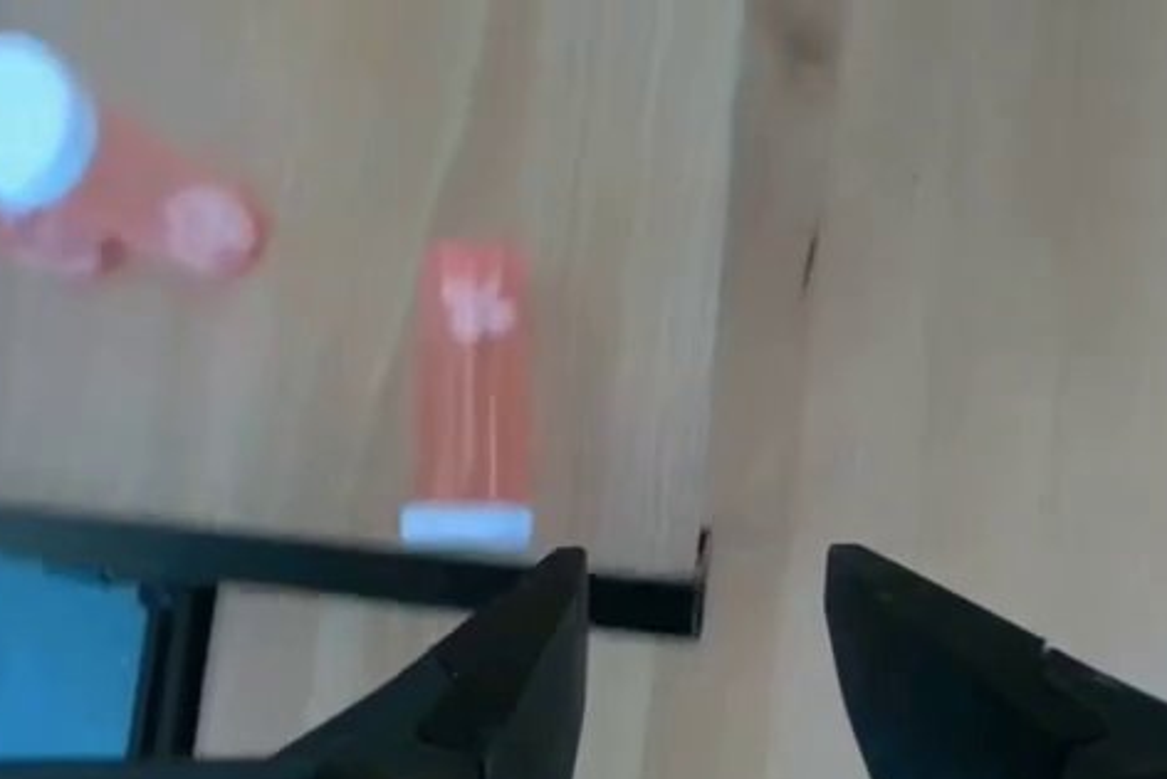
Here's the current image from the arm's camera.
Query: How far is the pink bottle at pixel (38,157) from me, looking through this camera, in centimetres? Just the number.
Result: 13
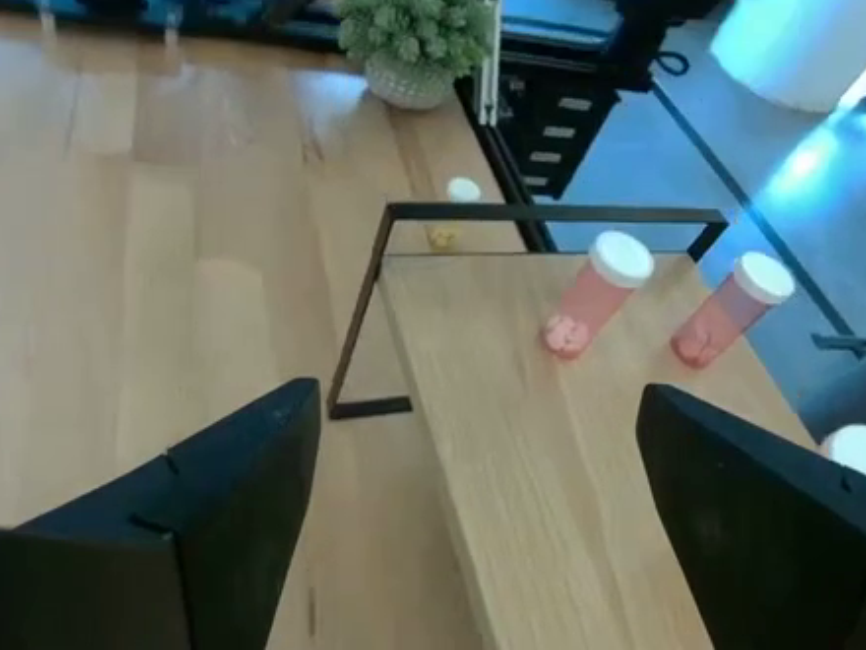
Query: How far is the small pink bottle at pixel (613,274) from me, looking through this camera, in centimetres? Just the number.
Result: 28
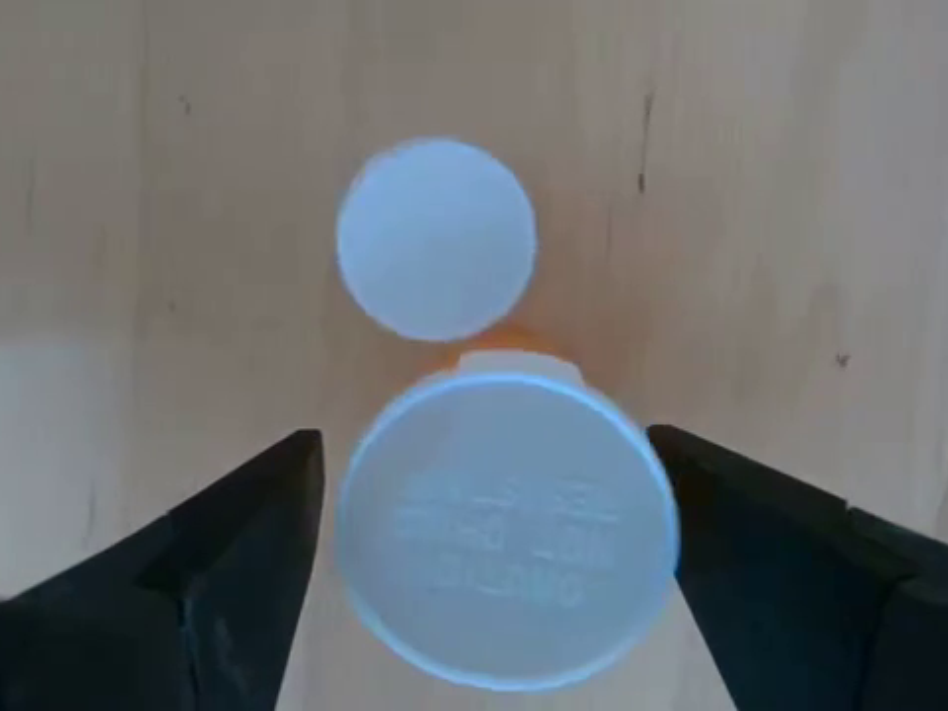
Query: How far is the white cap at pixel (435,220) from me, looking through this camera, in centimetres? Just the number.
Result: 9
